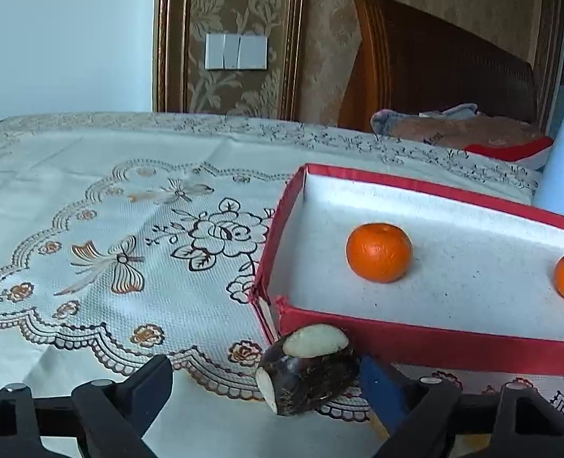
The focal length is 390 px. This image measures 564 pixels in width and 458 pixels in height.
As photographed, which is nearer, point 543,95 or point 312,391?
point 312,391

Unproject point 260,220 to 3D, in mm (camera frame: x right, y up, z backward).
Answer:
(-17, 7, -318)

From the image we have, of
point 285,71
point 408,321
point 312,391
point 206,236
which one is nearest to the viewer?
point 312,391

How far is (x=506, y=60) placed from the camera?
5.904 ft

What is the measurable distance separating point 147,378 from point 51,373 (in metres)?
0.088

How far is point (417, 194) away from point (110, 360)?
283mm

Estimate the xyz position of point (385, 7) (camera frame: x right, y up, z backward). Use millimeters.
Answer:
(344, 741, -1132)

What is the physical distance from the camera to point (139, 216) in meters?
0.307

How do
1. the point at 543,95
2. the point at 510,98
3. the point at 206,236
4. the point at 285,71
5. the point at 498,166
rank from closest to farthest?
the point at 206,236 < the point at 498,166 < the point at 285,71 < the point at 510,98 < the point at 543,95

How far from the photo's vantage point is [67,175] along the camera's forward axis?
375 millimetres

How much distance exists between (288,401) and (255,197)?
0.783ft

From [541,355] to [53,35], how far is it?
0.986 m

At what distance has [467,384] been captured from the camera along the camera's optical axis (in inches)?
7.14

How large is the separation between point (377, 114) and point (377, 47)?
22.1cm

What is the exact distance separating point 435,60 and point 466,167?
1008 millimetres

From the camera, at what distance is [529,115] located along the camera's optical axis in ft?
6.904

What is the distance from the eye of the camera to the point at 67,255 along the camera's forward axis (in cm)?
24.9

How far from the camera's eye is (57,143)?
0.472 m

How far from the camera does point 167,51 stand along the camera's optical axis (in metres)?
0.810

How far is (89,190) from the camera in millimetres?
344

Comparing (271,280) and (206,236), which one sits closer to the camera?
(271,280)

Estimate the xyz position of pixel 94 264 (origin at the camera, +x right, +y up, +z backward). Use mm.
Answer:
(-125, -22, -242)

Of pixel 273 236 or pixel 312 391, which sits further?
pixel 273 236
